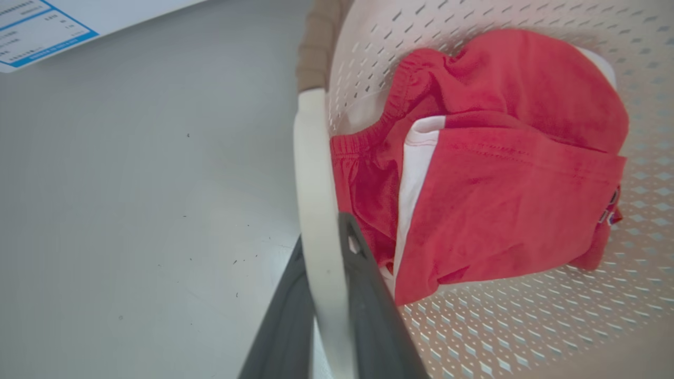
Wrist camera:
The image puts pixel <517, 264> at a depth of 167mm.
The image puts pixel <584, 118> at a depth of 159mm.
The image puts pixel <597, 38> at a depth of 162mm.
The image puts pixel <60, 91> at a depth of 198mm.
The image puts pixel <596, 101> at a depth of 158mm.
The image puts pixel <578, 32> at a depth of 160mm.
